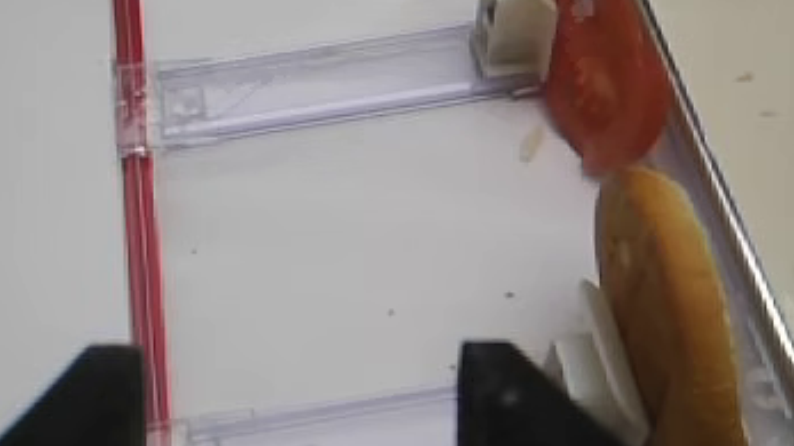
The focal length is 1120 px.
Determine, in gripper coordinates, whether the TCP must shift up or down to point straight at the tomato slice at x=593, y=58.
Move the gripper down.
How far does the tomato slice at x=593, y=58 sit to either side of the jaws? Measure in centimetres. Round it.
Close to 10 centimetres to the right.
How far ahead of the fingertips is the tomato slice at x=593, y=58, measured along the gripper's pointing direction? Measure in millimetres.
Something like 260 millimetres.
